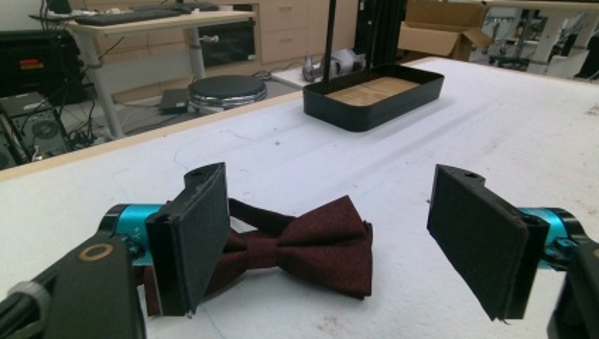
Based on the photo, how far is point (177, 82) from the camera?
2.337 m

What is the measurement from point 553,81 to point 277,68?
8.912 ft

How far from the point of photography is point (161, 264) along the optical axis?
6.8 centimetres

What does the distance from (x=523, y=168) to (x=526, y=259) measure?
0.258m

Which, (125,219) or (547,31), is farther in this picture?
(547,31)

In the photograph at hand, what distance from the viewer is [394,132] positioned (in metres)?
0.341

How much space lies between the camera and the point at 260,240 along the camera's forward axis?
0.164m

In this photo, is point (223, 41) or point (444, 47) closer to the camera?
point (444, 47)

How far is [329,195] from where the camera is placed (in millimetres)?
239

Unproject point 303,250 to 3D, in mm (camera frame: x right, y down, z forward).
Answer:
(2, 43, 162)

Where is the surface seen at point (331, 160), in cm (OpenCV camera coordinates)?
(2.9, -0.9, 28.6)

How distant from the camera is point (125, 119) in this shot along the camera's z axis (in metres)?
1.980

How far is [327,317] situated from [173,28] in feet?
4.550

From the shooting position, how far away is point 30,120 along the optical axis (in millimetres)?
1202

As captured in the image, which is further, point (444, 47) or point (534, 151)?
point (444, 47)

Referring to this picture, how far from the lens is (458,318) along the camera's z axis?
0.153m

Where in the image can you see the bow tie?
(311,245)

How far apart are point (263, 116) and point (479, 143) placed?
24.2cm
